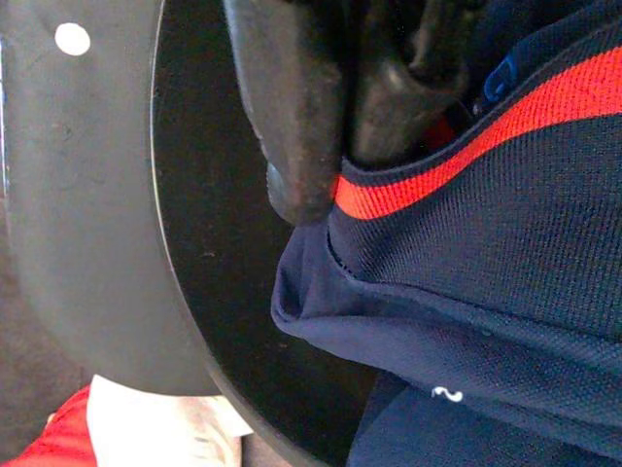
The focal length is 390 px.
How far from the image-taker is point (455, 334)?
0.077 meters

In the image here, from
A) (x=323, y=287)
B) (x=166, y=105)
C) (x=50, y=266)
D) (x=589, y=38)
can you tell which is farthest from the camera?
(x=50, y=266)

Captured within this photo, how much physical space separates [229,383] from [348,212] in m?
0.146

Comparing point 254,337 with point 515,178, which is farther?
point 254,337

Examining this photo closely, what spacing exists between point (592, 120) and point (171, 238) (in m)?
0.184

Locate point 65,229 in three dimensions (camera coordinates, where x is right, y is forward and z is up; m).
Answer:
(-0.155, 0.240, 0.004)

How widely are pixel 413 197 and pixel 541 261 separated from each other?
0.024 m

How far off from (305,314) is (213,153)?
13.4 centimetres

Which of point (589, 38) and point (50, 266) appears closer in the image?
point (589, 38)

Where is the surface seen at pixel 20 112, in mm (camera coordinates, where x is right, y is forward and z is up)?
(-172, 226, 72)

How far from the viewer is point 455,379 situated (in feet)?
0.261

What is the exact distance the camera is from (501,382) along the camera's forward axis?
72mm

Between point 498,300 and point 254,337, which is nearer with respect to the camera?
point 498,300

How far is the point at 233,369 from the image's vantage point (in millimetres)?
197

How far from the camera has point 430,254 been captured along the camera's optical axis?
0.245 ft

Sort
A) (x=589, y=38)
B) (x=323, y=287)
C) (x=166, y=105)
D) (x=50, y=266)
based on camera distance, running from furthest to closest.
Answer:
(x=50, y=266) → (x=166, y=105) → (x=323, y=287) → (x=589, y=38)

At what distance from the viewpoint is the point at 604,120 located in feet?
0.197

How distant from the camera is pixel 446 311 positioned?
0.076 meters

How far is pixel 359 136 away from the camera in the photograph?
63 mm

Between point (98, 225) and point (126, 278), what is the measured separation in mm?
38

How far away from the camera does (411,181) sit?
0.222ft

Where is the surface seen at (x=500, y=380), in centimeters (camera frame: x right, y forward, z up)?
(3.5, 7.2, -2.7)

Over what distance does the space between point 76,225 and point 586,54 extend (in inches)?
10.38
